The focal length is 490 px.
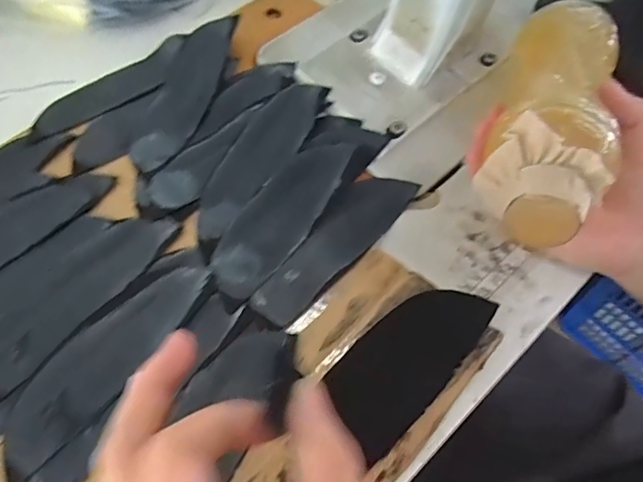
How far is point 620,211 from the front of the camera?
11.16 inches

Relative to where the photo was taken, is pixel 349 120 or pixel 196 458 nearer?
pixel 196 458

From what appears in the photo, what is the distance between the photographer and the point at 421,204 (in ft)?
1.149

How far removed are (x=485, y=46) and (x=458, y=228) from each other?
0.175 m

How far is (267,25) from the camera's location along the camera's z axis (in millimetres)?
416

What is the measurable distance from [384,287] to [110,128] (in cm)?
23.6

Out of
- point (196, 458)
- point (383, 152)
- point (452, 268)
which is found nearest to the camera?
point (196, 458)

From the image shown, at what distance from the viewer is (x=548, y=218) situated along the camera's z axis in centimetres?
23.9

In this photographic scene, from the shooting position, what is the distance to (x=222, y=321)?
295mm

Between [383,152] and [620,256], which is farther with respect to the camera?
[383,152]

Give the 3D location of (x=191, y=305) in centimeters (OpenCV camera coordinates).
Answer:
(-7.9, 3.9, 29.8)

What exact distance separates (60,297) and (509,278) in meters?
0.284

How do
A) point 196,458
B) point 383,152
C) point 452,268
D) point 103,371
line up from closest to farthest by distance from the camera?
point 196,458, point 103,371, point 452,268, point 383,152

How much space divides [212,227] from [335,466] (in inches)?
8.15

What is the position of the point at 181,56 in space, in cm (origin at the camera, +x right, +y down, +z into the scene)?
(-11.1, -14.7, 39.1)

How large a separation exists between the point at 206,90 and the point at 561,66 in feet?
0.861

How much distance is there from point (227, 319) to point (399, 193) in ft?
0.487

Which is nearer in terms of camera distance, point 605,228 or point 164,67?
point 605,228

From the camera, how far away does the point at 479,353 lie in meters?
0.286

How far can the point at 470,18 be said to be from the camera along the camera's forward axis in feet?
1.262

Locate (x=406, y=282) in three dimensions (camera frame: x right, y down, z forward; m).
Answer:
(0.054, 0.026, 0.310)

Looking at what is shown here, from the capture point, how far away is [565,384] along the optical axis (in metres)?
0.439

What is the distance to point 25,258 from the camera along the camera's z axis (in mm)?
317
